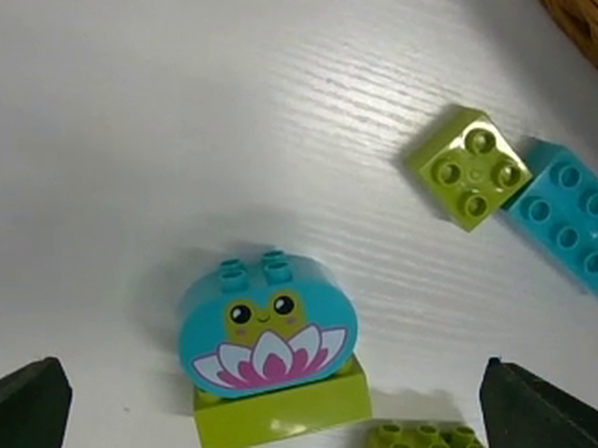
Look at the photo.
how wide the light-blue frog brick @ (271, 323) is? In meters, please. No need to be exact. 0.06
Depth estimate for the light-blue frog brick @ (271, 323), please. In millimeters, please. 252
